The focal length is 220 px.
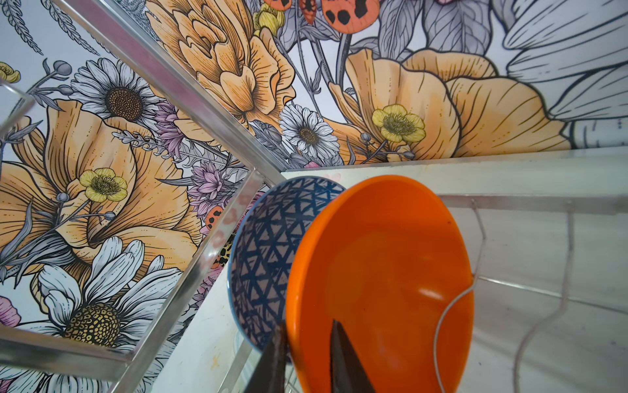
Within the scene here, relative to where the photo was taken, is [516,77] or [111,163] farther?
[111,163]

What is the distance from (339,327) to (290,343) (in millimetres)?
20

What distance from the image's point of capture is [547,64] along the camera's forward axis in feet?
0.506

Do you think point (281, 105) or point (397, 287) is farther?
point (281, 105)

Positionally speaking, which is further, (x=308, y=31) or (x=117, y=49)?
(x=308, y=31)

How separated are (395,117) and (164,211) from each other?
1.496ft

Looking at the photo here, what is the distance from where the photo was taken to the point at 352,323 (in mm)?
113

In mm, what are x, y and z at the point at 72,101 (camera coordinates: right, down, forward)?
(-387, -165, 362)

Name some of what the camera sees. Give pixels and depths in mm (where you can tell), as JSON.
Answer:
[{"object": "navy zigzag bowl", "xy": [268, 251], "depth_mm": 134}, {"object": "plain orange bowl", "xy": [380, 272]}]

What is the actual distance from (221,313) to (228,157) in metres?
0.316

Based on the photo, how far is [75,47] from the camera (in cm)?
35.9

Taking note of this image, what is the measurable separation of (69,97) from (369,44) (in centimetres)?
47.3

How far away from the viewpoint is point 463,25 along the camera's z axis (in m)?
0.161

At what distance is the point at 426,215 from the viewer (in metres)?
0.122

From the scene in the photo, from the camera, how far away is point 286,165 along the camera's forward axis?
57.2 cm

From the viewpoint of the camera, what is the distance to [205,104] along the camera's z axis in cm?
16.0

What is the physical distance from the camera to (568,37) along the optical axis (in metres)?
0.139

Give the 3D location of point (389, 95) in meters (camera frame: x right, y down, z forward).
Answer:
(0.090, -0.115, 0.241)
